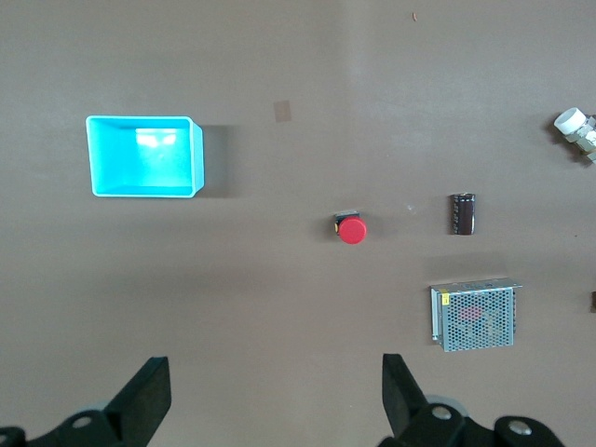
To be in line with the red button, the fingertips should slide 8 centimeters right.
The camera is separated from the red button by 50 centimeters.
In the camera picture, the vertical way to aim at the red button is up.
